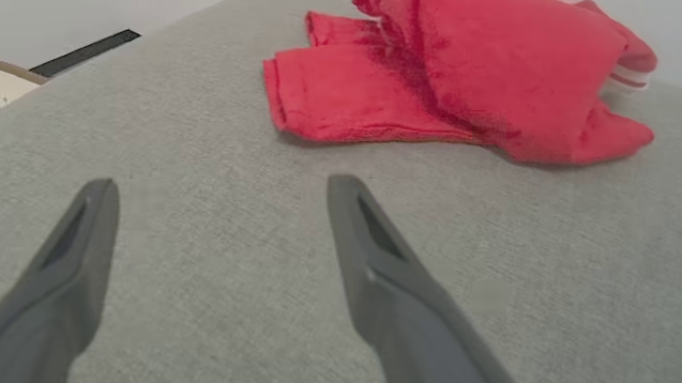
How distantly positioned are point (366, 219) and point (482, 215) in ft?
0.641

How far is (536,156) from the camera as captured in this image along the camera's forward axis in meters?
0.312

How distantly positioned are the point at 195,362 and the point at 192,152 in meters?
0.107

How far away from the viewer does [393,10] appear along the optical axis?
0.315m

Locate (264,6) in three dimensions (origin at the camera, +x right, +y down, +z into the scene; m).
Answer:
(-0.059, -0.149, 0.410)

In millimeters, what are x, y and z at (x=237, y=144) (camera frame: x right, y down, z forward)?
(-55, -25, 281)

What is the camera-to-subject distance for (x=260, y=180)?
0.268 metres

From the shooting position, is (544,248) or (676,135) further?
(676,135)

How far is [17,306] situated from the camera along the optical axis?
0.226 ft

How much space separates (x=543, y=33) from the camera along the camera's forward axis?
305mm

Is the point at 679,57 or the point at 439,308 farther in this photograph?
the point at 679,57

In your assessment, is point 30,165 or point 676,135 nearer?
point 30,165

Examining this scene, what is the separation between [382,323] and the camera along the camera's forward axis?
0.083 meters

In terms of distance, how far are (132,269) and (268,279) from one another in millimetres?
60

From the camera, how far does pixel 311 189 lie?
0.270m

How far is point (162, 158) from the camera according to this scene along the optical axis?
0.873ft

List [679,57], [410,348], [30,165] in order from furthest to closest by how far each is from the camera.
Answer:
[679,57] > [30,165] > [410,348]

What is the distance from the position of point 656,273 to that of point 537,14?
14.1cm

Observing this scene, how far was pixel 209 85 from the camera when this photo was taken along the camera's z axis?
1.025 ft

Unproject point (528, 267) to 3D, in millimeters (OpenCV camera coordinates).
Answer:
(82, 32, 265)

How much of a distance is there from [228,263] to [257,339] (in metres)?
0.035

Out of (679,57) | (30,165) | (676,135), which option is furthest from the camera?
(679,57)

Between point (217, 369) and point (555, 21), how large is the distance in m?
0.250
